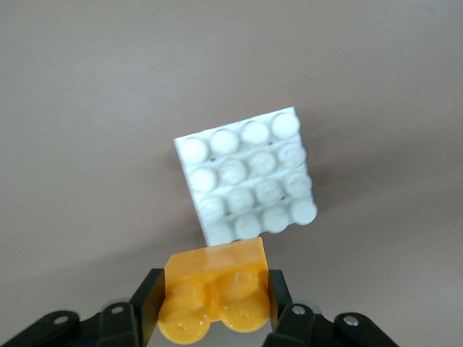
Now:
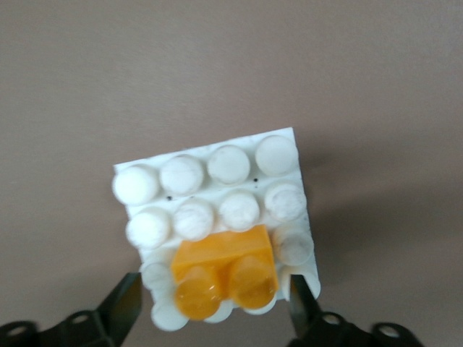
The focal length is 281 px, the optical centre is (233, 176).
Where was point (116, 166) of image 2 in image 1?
[176, 140]
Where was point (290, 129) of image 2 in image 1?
[293, 107]
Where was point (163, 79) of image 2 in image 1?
[207, 78]
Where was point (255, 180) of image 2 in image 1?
[270, 143]
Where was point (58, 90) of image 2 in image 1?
[133, 89]
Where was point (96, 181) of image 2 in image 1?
[162, 151]
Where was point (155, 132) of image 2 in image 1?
[202, 115]
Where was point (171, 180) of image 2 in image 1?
[219, 146]
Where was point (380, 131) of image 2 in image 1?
[349, 106]
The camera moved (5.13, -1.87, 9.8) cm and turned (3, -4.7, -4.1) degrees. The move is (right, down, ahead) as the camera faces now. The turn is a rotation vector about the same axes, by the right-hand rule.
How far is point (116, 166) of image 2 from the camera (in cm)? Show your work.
Match in image 1: (176, 140)
Lens distortion: small
Without the rotation = (176, 140) rotated by (-3, 4.7, 4.1) degrees = (202, 152)
Disparity in x = 202 - 116 = 86 px
Pixels from centre = 202 - 233 = -31 px
Depth = (focal length · move right - pixels from centre · move ahead) / disparity = (281 · 5.13 - (-31) · 9.8) / 86 = (1441.53 - (-303.8)) / 86 = 1745.33 / 86 = 20.3 cm
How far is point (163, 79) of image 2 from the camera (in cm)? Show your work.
Match in image 1: (207, 78)
Lens distortion: small
Without the rotation = (207, 78) rotated by (-3, 4.7, 4.1) degrees = (237, 94)
Disparity in x = 237 - 163 = 74 px
Pixels from centre = 237 - 233 = 4 px
Depth = (focal length · move right - pixels from centre · move ahead) / disparity = (281 · 5.13 - 4 · 9.8) / 74 = (1441.53 - 39.2) / 74 = 1402.33 / 74 = 19.0 cm
